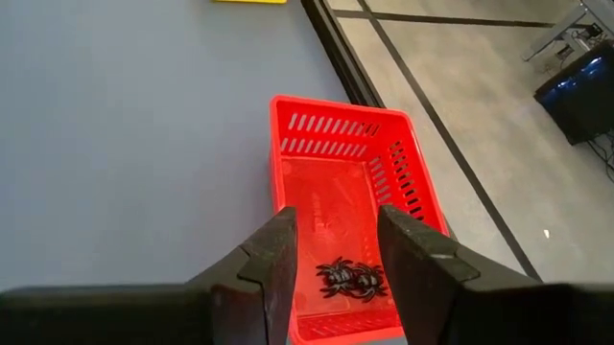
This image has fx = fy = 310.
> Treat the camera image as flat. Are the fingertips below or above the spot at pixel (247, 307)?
above
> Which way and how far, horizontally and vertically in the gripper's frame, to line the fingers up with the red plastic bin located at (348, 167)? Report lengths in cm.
right 2.5; down 3.6
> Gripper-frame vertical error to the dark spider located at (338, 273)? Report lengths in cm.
down 8.9
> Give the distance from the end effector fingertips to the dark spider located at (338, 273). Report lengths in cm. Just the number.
12.5
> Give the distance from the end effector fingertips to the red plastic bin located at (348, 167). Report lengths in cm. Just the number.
16.6
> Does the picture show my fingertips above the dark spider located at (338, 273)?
yes
